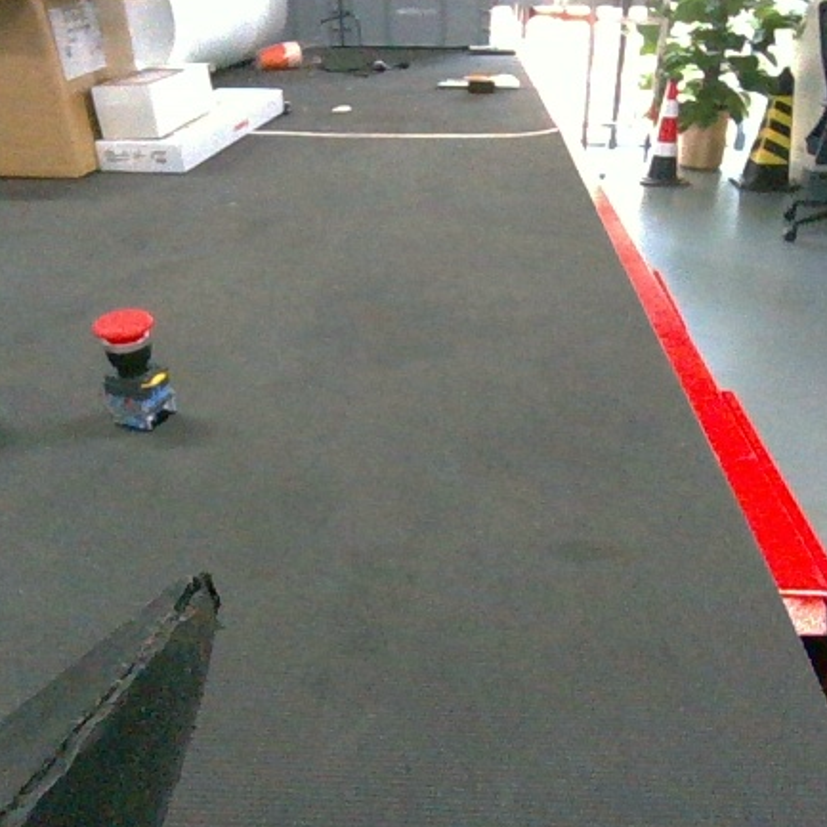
Ignoring sideways offset, the dark conveyor belt at (507, 644) is ahead of the fingertips along the approach axis by 0.20 m.
In the gripper's frame, the dark conveyor belt at (507, 644) sits relative to its pointing line, up or down, at 0.21 m down.
